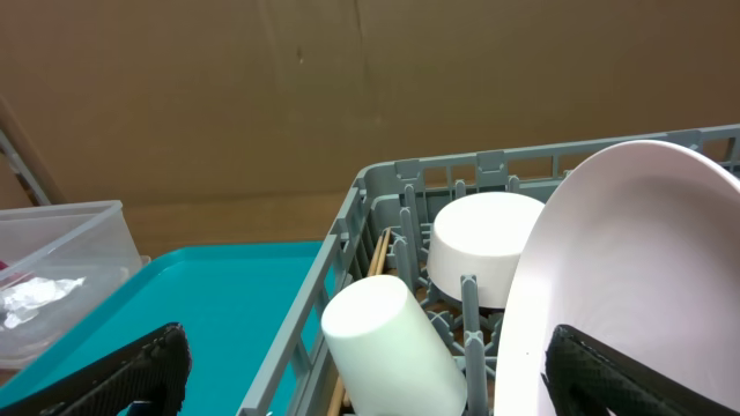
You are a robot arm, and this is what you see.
| the white bowl located at (x=483, y=223) forward offset from the gripper tips along the tool axis | 203 millimeters |
| the white bowl located at (x=483, y=223) L/R of the jaws | right |
